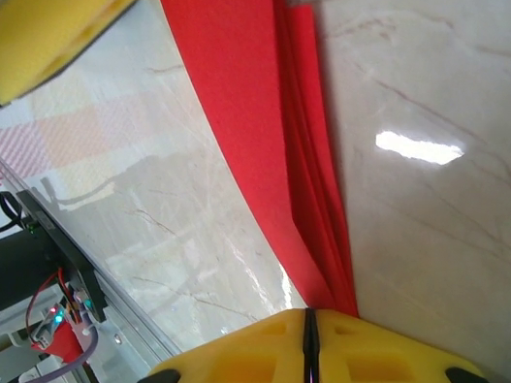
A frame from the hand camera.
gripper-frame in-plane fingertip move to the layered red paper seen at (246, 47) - left 12 mm / up 64 mm
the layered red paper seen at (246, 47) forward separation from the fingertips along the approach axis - 6 mm
